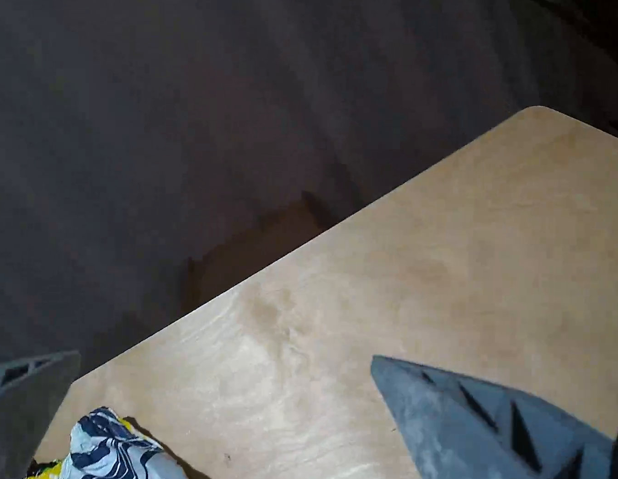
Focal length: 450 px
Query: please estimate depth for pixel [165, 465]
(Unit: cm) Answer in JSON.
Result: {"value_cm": 30.0}
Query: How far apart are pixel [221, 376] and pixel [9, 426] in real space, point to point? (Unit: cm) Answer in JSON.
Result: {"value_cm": 33.3}
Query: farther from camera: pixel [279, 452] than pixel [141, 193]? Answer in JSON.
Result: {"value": false}
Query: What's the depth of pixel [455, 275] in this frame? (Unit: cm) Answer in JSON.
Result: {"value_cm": 36.3}
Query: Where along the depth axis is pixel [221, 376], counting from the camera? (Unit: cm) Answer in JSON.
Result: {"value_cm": 39.3}
